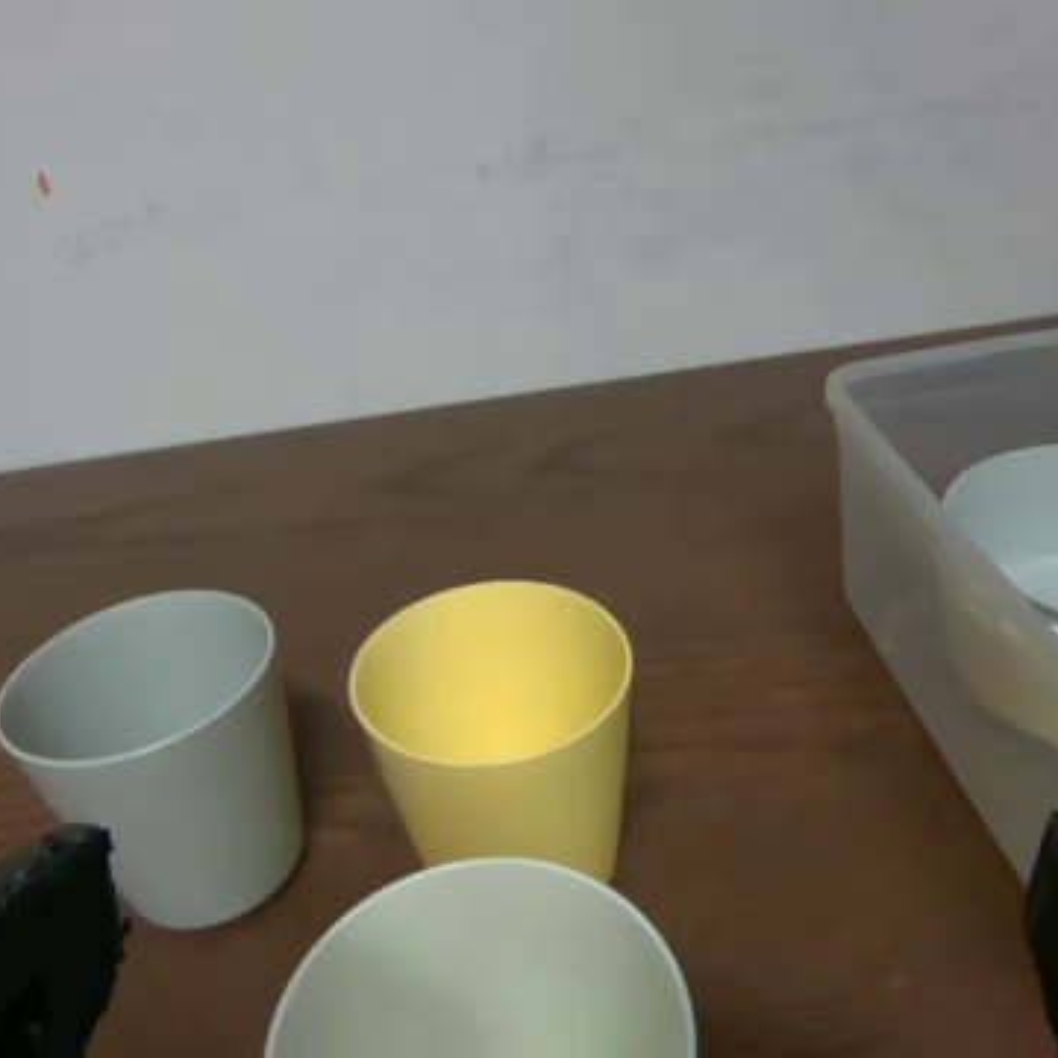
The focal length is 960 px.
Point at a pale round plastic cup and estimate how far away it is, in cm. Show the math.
Position in the image: (139, 715)
Endpoints: (86, 619), (285, 878)
Apparent span = sqrt((285 - 86)**2 + (878 - 619)**2) = 327 px
Physical span ~ 10.1 cm
Depth = focal length * physical span / apparent span = 960 * 10.1 / 327 = 29.7 cm
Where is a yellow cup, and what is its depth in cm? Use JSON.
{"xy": [492, 674], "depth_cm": 30.0}
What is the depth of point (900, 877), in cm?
28.5
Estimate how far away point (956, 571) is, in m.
0.27
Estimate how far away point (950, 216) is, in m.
0.57
